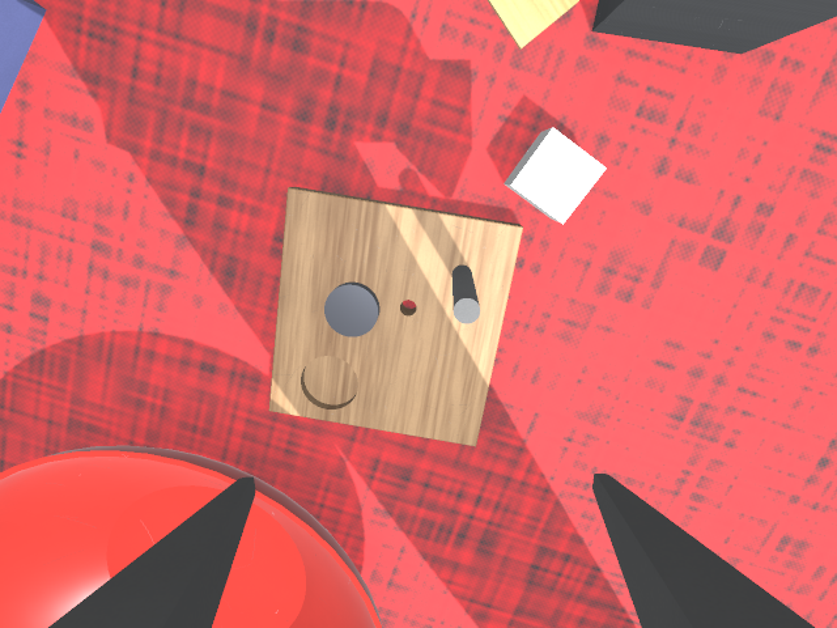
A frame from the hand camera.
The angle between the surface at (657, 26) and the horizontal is 90°.
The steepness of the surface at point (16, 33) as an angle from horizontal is 90°.
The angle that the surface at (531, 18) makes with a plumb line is 90°.
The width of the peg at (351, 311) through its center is 1.0in.
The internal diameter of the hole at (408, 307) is 0.3in.
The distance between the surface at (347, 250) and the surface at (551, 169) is 3.9in.
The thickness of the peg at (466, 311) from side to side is 0.4in.
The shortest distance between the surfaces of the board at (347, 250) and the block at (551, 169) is 0.4in.
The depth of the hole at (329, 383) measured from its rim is 0.2in.
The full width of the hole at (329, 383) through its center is 1.2in.
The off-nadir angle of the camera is 16°.
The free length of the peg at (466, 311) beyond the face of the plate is 2.5in.
